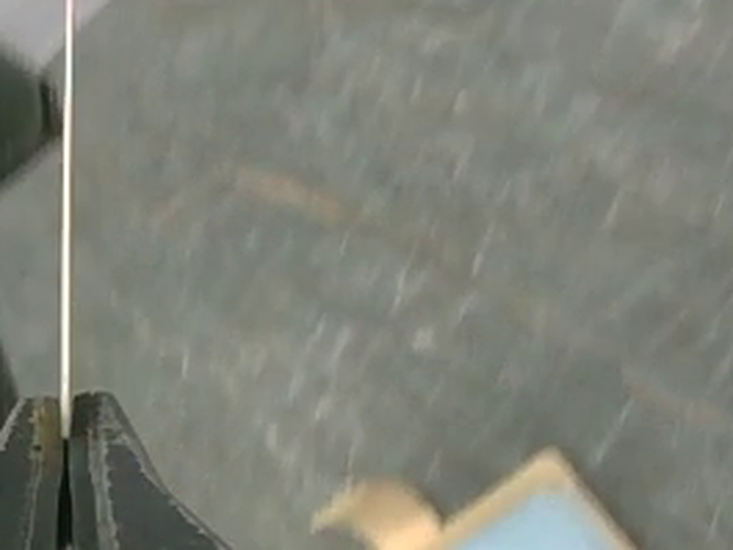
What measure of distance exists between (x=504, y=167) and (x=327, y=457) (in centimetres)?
12.3

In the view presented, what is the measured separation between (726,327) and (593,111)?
0.343ft

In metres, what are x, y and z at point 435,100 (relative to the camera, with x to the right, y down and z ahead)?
(0.024, -0.069, 0.493)

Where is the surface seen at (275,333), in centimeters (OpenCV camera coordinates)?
(-3.7, 2.3, 47.1)

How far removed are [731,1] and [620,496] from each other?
0.593 feet

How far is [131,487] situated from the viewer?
10.5 centimetres

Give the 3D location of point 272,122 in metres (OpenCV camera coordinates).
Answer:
(-0.044, -0.068, 0.543)

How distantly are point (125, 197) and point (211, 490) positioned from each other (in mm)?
188

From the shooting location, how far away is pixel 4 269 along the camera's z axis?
604 mm

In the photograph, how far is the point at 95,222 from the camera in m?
0.580

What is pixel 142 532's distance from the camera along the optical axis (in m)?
0.095

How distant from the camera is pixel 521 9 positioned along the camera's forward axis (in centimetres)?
49.5

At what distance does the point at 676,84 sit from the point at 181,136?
23.9 centimetres

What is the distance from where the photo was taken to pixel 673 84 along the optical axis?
435mm

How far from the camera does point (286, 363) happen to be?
0.458 metres

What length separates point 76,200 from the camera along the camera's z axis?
59.8 cm

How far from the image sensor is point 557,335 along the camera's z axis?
1.323 feet

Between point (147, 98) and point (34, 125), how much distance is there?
421 millimetres
